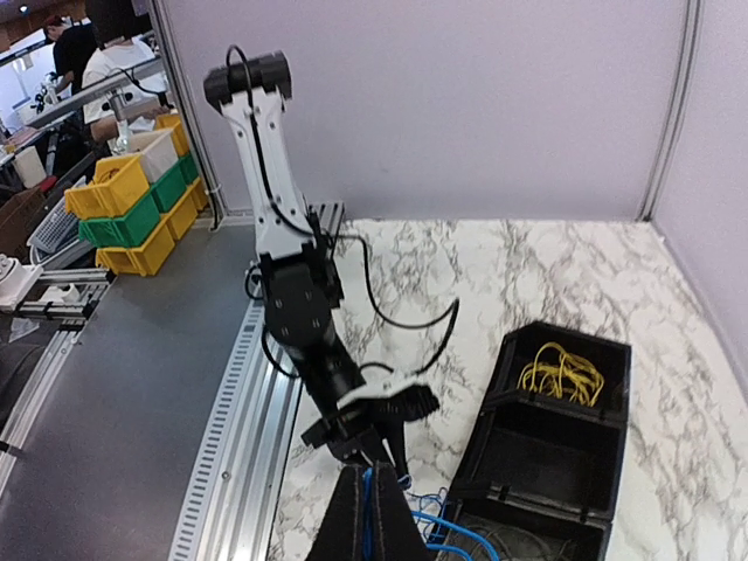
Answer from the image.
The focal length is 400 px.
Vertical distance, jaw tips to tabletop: 383 millimetres.
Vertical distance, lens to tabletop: 485 millimetres.
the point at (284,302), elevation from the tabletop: 246 millimetres.
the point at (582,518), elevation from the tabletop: 79 millimetres.
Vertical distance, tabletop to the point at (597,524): 81 millimetres.
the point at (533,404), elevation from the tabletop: 79 millimetres.
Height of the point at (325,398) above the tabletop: 145 millimetres.
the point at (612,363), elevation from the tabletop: 57 millimetres.
